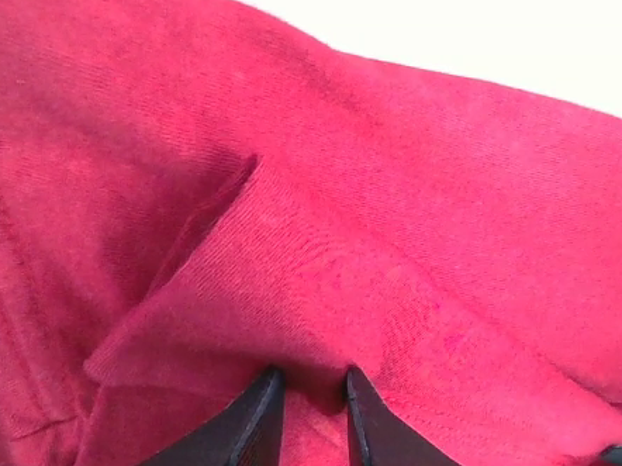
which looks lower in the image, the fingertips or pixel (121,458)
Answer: pixel (121,458)
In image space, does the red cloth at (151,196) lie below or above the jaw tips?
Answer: above
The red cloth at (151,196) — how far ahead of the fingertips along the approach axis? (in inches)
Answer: 1
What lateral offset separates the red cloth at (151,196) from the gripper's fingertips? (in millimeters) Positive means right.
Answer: -38
